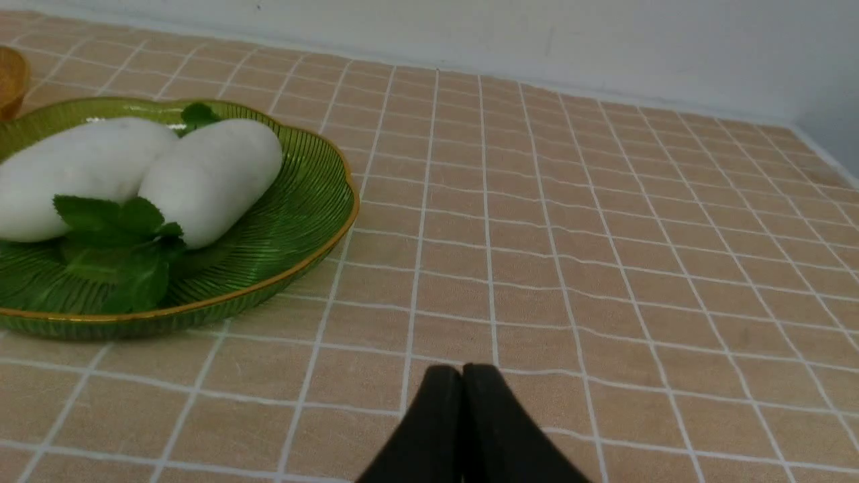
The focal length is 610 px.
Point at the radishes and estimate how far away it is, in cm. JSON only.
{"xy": [154, 174], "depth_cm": 35.7}
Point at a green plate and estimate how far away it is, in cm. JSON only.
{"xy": [295, 229], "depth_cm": 39.8}
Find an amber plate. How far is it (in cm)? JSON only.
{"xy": [10, 81], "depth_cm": 47.4}
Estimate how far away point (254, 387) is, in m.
0.290
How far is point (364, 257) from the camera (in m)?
0.392
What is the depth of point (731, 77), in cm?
73.0
